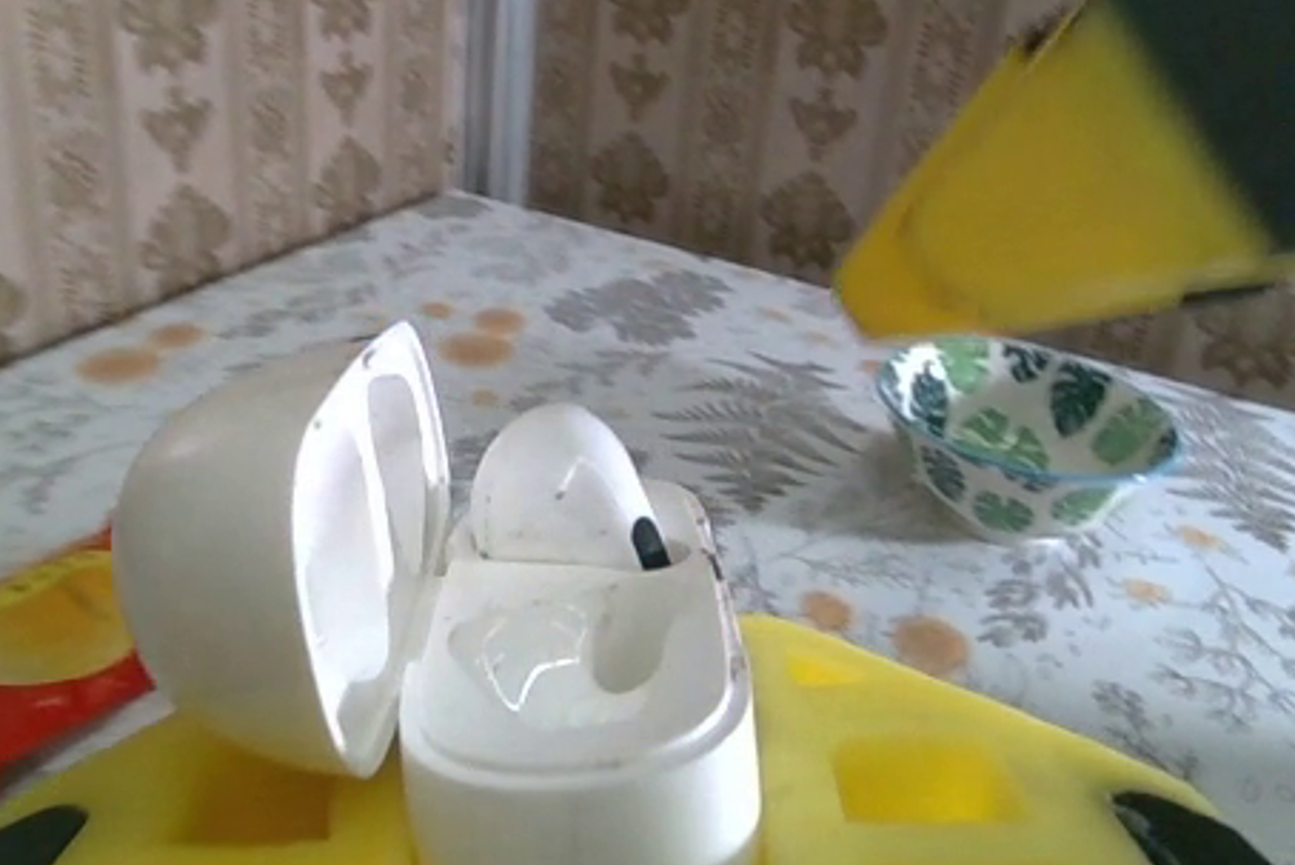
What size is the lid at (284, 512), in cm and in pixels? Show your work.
Real size ≈ 2.5 cm
Endpoints: (225, 732), (329, 346)
Size in pixels = sqrt((329 - 225)^2 + (732 - 346)^2) = 400 px
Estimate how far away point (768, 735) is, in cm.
6.8
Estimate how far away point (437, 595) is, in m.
0.073
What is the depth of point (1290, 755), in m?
0.367
